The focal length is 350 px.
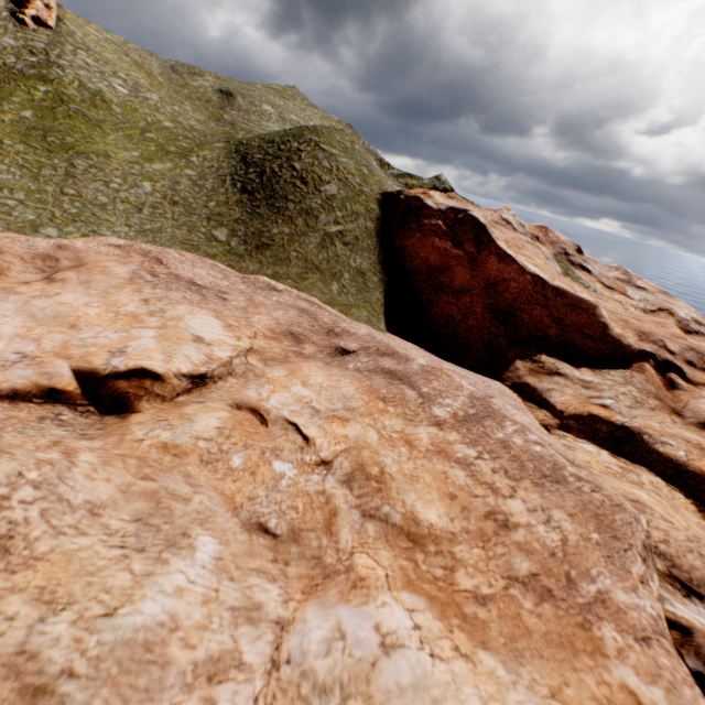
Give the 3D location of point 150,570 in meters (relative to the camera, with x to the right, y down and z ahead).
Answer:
(-5.13, 5.53, 8.95)

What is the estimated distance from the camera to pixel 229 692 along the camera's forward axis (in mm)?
7711

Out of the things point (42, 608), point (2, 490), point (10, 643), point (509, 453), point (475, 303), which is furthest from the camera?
point (475, 303)

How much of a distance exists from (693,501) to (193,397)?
25.3 metres

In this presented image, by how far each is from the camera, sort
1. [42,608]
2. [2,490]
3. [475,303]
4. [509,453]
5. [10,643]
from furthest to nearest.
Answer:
[475,303]
[509,453]
[2,490]
[42,608]
[10,643]

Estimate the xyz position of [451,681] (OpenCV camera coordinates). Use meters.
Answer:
(2.38, 7.94, 8.51)

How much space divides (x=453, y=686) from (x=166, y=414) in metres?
12.1

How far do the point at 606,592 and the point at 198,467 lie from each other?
13299mm

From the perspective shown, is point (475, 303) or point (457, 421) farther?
point (475, 303)

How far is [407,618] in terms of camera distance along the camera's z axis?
956 cm

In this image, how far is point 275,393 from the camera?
1600 cm

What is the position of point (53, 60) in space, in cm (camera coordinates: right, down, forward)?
(-3020, -2953, 3559)

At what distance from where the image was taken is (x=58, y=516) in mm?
9172

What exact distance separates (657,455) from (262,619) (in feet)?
73.8

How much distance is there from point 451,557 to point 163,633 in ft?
26.1

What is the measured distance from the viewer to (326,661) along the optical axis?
8.61 metres

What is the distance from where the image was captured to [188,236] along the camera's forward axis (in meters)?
26.2

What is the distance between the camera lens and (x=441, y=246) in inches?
1195

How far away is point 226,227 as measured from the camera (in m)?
27.9

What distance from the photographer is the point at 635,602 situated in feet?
33.5

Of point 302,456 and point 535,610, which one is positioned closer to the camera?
point 535,610

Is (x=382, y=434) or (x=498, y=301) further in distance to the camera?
(x=498, y=301)

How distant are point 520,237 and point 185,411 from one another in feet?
120
